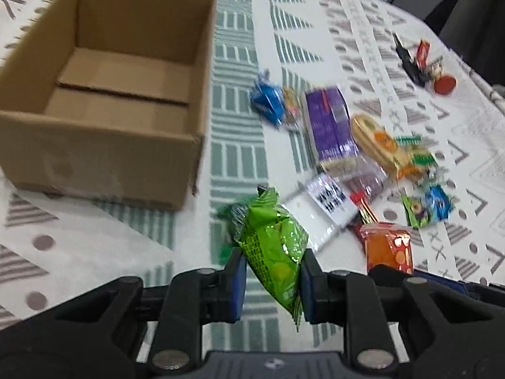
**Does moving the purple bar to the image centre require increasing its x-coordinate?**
no

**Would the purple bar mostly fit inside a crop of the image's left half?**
no

